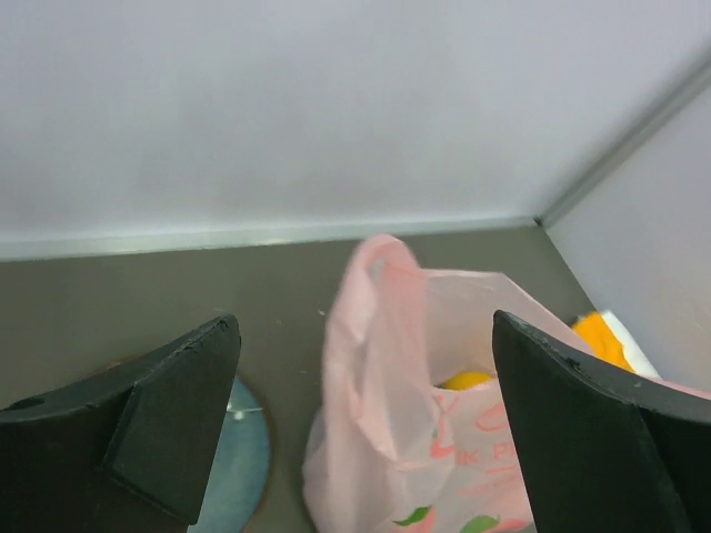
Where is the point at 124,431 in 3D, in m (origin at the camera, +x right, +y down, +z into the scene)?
(-0.044, 0.031, 0.080)

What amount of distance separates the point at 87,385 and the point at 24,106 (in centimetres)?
41.5

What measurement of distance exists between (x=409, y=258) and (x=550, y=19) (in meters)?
0.403

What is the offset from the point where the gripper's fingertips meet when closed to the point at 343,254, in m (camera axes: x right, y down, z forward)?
(-0.028, -0.038, 0.517)

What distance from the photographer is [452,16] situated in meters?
0.451

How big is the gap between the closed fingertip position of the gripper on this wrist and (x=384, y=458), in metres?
0.189

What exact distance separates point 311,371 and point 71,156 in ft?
1.152

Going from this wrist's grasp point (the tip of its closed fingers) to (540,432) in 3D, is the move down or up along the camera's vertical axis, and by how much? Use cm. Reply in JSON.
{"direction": "down", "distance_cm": 2.2}

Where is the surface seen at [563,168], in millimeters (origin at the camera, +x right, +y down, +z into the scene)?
(375, -183, 798)

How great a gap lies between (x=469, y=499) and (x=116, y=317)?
1.398ft

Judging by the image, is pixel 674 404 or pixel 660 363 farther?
pixel 660 363

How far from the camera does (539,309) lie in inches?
13.28

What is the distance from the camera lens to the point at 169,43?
1.237 feet

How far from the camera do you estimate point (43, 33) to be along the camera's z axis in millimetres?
340

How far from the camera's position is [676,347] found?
73.6cm

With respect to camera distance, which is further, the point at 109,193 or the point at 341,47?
the point at 109,193

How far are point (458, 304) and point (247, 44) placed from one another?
12.10 inches

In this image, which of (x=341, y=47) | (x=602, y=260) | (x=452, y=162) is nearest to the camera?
(x=341, y=47)

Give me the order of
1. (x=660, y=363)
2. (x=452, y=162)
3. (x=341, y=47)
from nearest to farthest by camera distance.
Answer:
(x=341, y=47)
(x=452, y=162)
(x=660, y=363)

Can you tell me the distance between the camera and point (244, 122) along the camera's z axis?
473 millimetres

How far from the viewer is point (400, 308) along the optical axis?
28.8 cm

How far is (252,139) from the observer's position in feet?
1.627

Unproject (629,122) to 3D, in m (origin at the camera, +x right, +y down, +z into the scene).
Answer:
(0.464, -0.250, 0.744)

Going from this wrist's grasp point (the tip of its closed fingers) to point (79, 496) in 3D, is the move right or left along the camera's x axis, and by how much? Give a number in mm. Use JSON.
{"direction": "left", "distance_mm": 46}

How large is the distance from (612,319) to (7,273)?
889 millimetres

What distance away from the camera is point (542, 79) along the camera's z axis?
57.8 centimetres
